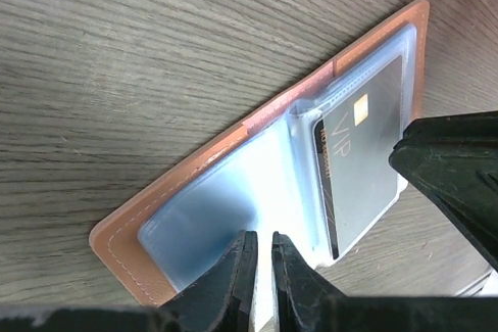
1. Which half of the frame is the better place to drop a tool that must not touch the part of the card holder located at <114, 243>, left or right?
right
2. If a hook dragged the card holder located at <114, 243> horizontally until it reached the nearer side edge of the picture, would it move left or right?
left
